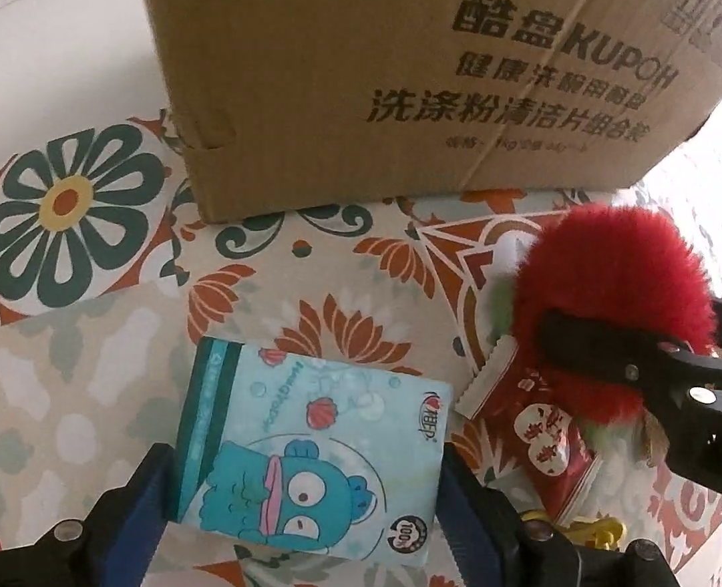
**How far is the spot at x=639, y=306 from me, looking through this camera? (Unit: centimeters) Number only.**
10.0

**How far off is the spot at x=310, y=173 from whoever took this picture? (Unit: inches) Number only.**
5.0

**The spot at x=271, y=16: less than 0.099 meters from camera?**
yes

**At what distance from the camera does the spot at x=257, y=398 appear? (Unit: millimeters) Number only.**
97

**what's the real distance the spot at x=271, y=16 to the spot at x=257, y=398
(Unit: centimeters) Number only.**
8.9

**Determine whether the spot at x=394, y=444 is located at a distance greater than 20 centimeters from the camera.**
no

